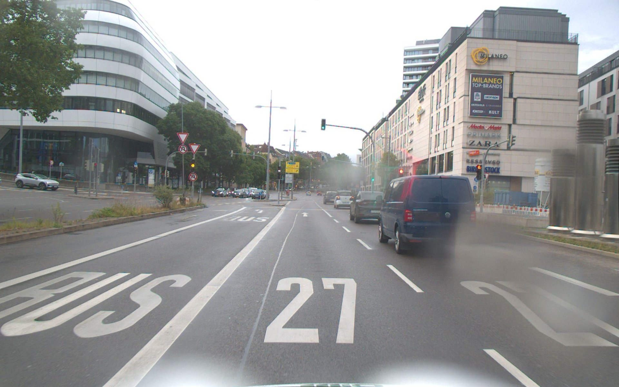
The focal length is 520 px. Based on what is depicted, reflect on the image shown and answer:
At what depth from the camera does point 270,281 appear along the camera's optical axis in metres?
9.00

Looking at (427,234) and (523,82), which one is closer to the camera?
(427,234)

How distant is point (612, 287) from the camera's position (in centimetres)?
892

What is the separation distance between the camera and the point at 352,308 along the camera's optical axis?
6999 millimetres

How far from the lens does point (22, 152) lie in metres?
62.3

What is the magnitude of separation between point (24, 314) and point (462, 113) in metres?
66.7

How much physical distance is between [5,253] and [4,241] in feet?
4.34

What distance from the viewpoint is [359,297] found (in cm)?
777

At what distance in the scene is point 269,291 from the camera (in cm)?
798

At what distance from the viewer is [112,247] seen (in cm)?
1355

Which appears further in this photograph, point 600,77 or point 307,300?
point 600,77

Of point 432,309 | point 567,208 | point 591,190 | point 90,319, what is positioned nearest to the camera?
point 90,319

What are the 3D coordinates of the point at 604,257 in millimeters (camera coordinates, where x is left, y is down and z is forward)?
(-7352, 1622, 13216)

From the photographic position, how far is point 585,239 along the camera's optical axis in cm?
1651

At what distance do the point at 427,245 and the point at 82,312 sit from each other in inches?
331

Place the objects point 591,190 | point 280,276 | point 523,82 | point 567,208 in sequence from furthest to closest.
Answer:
point 523,82 > point 567,208 > point 591,190 > point 280,276

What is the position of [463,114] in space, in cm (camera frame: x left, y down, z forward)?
(-1930, -932, 6746)

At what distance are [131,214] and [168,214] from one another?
16.6 feet

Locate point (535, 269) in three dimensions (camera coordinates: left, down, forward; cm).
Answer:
(-468, 159, 1103)

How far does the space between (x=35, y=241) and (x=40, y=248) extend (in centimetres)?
183

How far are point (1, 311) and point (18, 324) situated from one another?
0.86 metres

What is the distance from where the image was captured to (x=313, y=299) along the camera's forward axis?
7.68 metres

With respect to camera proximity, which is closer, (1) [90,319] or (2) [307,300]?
(1) [90,319]
